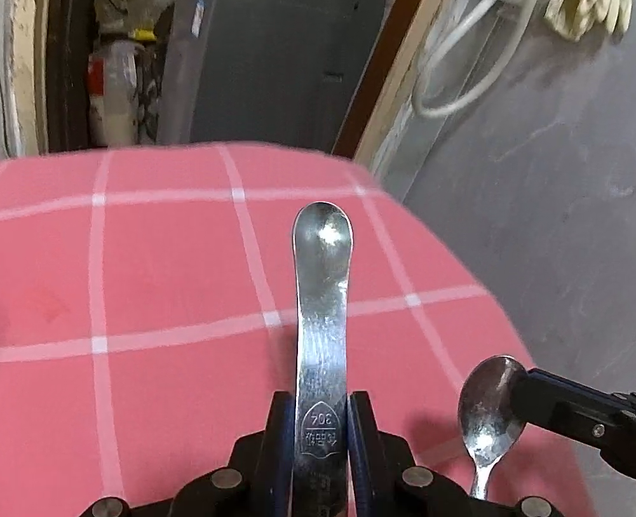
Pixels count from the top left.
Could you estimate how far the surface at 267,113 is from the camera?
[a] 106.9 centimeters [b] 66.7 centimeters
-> [a]
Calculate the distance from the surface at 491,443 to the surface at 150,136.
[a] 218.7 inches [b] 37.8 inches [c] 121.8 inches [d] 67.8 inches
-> [d]
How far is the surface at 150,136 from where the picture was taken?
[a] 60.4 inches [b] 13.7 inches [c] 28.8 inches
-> [a]
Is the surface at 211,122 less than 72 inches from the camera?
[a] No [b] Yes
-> [b]
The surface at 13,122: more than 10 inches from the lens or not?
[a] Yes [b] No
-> [a]
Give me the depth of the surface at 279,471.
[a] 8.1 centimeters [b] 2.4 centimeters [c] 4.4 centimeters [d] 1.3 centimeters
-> [a]
